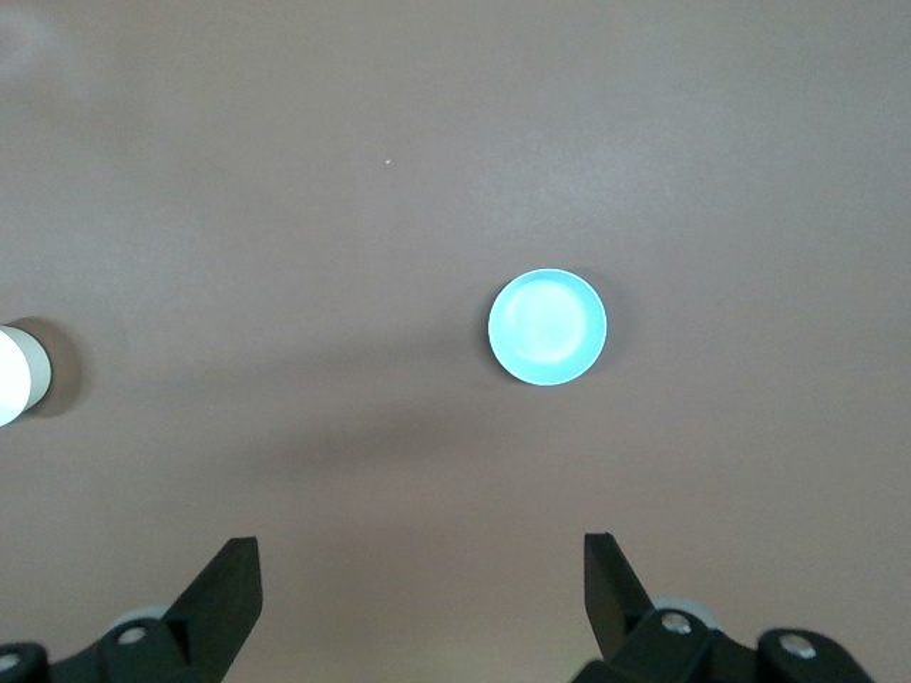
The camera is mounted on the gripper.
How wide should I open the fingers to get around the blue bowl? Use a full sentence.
In reality, the blue bowl is 0.124 metres wide.

